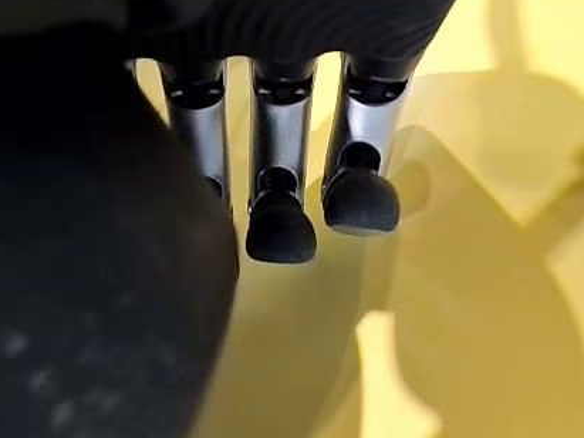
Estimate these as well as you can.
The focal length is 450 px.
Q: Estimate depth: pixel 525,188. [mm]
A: 156 mm
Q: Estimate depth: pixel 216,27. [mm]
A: 80 mm
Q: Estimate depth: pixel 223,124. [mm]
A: 126 mm
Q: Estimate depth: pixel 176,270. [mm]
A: 64 mm
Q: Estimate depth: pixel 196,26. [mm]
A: 77 mm
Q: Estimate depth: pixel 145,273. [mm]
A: 58 mm
